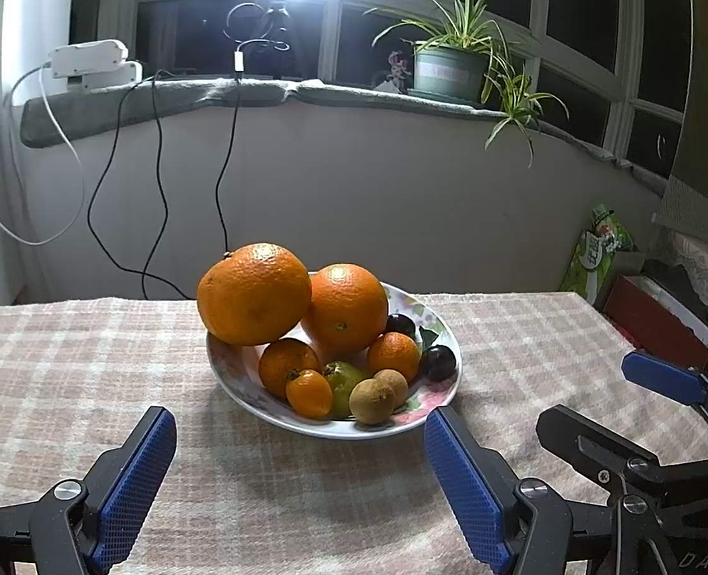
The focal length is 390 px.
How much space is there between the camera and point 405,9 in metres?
1.12

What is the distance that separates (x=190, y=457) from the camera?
0.646 feet

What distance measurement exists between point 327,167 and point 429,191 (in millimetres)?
191

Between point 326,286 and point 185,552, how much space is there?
18.4 cm

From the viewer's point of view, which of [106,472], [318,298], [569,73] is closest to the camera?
[106,472]

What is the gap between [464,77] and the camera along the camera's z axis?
0.62 m

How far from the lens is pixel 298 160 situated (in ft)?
1.87

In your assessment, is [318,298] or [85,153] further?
[85,153]

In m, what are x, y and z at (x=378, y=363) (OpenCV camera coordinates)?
(0.017, 0.050, 0.254)

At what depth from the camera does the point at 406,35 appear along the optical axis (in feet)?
3.81

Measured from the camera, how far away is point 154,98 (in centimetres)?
45.1

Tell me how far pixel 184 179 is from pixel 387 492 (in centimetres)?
50.2

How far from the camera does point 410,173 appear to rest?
0.64 metres

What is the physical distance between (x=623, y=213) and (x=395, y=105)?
28.88 inches

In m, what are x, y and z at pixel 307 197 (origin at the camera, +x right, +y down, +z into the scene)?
(-0.073, -0.145, 0.606)

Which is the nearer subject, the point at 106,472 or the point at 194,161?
the point at 106,472

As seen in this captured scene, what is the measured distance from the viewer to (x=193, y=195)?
21.09 inches

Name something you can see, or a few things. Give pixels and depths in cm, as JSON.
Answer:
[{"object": "green fruit", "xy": [344, 381], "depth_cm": 22.9}, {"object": "white flowered bowl", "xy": [441, 387], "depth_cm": 24.4}, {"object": "plaid-covered table", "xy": [26, 393], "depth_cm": 19.6}]
